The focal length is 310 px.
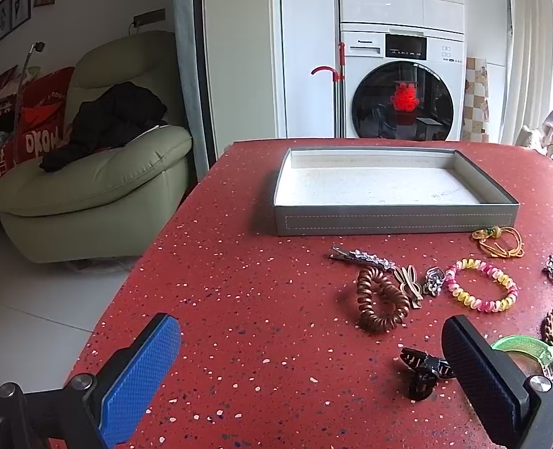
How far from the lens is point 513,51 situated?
3.085ft

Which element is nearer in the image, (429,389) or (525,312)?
(429,389)

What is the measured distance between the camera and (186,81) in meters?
1.12

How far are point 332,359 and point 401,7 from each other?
143.4 centimetres

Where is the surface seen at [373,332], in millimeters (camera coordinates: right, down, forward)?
(71, 81, 214)

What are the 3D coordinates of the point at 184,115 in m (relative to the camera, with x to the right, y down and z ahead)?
(-0.442, -0.509, 1.371)

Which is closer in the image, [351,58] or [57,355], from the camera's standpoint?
[57,355]

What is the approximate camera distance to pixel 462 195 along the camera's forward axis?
0.38 metres

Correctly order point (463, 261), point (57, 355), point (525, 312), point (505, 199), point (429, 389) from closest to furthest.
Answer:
point (429, 389)
point (525, 312)
point (463, 261)
point (505, 199)
point (57, 355)

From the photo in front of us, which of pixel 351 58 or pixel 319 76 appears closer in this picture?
pixel 351 58

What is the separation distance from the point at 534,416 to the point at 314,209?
0.925ft

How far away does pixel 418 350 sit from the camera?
192mm

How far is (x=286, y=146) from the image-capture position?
64.1 centimetres

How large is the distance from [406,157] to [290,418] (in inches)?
17.45

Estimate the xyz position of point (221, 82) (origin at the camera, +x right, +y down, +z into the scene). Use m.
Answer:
(-0.222, -0.540, 1.097)

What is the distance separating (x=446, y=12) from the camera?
1.01 m

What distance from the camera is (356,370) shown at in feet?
0.61

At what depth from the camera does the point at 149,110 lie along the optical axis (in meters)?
1.26

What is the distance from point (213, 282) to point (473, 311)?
0.758ft

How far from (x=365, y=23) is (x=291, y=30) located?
0.33 metres

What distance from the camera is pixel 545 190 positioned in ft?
1.28

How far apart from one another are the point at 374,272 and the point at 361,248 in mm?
66

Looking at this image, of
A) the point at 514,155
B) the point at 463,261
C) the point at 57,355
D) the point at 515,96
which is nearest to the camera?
the point at 463,261
